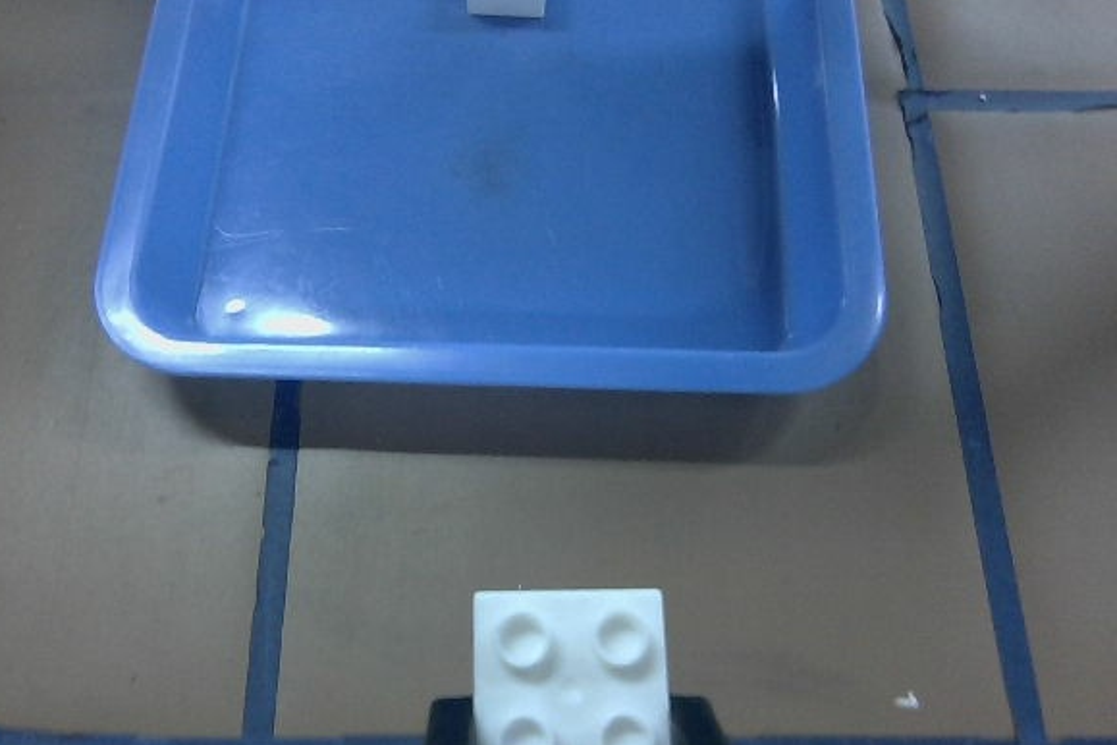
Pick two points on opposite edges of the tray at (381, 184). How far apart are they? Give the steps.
Actual span ≈ 26.0 cm
Opposite edges: (118, 180), (871, 180)
Span in pixels = 871 - 118 = 753 px
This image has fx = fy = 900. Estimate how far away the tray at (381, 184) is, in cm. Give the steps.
Distance from the camera = focal length × actual span / span in pixels = 900 × 26.0 / 753 = 31.1 cm
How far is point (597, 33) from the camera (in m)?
0.367
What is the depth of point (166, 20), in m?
0.340
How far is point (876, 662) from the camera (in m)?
0.284
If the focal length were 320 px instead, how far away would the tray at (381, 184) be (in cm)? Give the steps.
Distance from the camera = focal length × actual span / span in pixels = 320 × 26.0 / 753 = 11.0 cm
